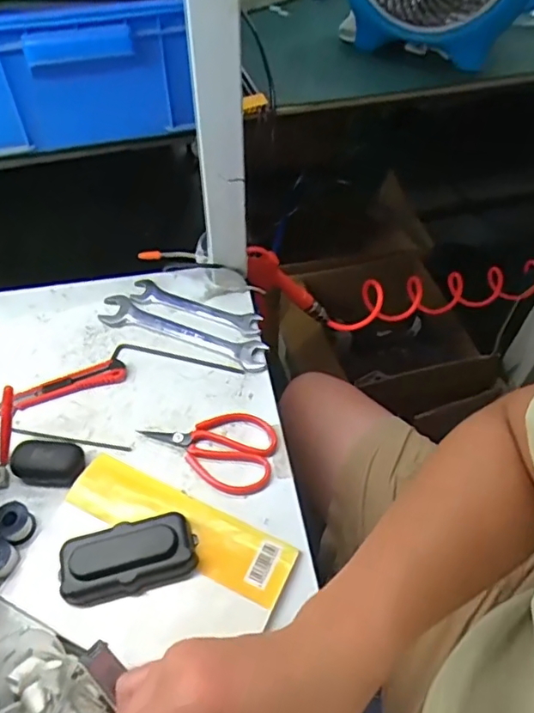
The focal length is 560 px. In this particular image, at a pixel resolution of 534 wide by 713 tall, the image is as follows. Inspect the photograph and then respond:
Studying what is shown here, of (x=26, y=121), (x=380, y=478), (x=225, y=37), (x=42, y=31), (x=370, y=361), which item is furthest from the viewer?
(x=370, y=361)

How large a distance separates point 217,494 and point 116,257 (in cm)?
86.1

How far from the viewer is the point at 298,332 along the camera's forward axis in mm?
1161

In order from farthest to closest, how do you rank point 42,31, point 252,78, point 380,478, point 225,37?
point 252,78 > point 380,478 > point 42,31 > point 225,37

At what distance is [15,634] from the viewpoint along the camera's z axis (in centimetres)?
43.7

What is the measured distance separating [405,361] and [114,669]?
3.277 feet

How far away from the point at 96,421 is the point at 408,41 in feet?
2.000

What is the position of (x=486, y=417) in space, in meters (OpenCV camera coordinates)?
(0.155, 0.043, 0.397)

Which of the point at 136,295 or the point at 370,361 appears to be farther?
the point at 370,361

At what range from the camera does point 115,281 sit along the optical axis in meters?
0.655

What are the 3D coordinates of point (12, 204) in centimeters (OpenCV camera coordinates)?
(-55.0, -32.9, 121.3)

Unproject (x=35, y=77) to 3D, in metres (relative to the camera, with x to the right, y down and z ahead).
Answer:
(-0.214, -0.258, 0.519)

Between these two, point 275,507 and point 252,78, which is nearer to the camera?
point 275,507

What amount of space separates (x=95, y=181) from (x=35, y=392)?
0.692 m

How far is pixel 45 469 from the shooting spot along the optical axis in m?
0.496

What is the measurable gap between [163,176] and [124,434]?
0.644 metres

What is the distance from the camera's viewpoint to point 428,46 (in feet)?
2.377

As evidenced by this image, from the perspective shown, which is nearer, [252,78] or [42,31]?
[42,31]

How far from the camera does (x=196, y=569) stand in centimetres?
46.2

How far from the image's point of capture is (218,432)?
542 millimetres

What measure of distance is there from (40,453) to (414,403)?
0.724 m

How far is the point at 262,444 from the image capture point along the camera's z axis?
1.748 feet

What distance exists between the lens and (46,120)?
55.5cm
